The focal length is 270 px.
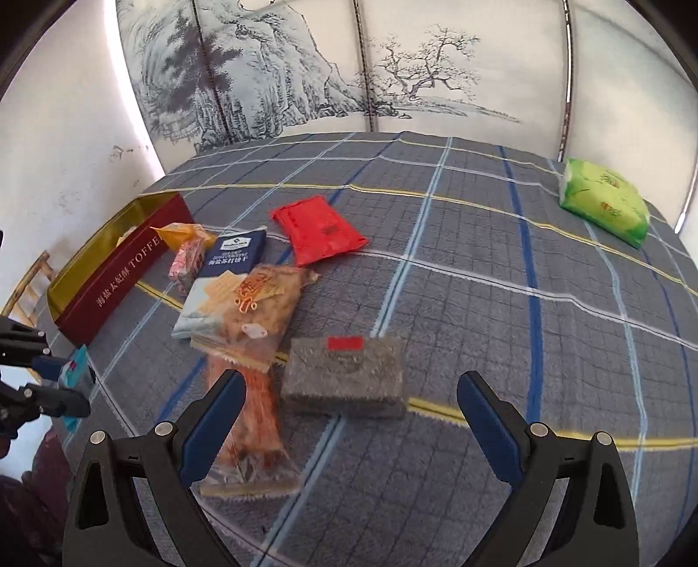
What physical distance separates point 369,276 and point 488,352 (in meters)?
0.101

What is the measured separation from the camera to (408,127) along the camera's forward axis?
569 millimetres

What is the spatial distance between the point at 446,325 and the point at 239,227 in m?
0.242

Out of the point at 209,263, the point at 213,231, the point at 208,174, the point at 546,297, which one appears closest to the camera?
the point at 546,297

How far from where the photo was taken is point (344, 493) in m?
0.104

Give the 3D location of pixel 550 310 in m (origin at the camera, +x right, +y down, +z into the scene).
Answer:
(0.147, 0.011, 0.156)

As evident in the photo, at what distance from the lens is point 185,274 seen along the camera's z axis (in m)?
0.193

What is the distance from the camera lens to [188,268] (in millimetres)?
196

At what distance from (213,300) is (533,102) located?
695mm

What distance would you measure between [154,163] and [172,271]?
1191 millimetres

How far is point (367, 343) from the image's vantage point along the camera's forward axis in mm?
132

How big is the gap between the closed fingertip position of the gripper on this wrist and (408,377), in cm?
3.6

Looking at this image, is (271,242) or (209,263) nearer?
(209,263)

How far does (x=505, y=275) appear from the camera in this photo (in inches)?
7.27

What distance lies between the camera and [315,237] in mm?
221

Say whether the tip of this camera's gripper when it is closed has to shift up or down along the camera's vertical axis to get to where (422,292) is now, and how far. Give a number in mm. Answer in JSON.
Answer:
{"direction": "up", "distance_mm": 39}

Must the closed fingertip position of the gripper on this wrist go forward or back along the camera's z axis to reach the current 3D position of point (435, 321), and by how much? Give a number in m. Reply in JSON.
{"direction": "forward", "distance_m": 0.036}

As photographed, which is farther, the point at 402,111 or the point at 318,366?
the point at 402,111

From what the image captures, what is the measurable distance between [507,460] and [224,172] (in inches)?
22.29

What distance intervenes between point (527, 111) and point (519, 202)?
0.390m

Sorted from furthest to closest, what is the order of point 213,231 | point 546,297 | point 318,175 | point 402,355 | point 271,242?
1. point 318,175
2. point 213,231
3. point 271,242
4. point 546,297
5. point 402,355

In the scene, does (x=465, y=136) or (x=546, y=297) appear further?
(x=465, y=136)

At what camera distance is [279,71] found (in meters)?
0.531

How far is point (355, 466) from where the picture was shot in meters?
0.113

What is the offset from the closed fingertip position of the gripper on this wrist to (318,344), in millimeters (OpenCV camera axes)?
(-17, -12, 6)

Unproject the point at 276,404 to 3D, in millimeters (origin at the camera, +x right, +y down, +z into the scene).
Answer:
(-40, 59, 134)

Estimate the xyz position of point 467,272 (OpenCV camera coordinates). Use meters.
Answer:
(0.090, -0.018, 0.191)
